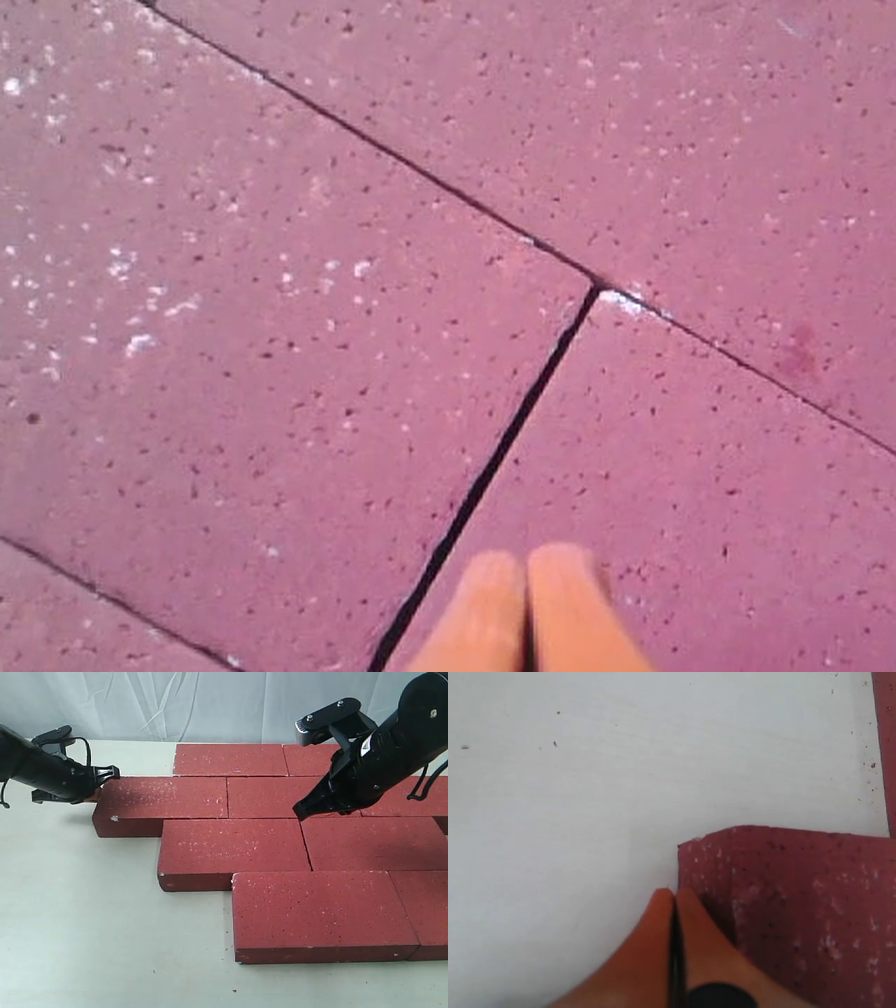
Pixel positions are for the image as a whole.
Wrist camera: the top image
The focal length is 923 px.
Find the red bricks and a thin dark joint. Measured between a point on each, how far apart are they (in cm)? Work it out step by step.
Red bricks: at (260, 322), depth ~ 21.8 cm
Thin dark joint: at (508, 437), depth ~ 22.1 cm
Difference across the image ~ 6.4 cm
Depth difference = 22.1 - 21.8 = 0.3 cm
Straight-line distance = sqrt(difference across the image**2 + depth difference**2) = sqrt(6.4**2 + 0.3**2) = 6.4 cm
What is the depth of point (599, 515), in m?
0.22
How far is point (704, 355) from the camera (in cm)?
22.6
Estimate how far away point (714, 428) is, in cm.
22.4
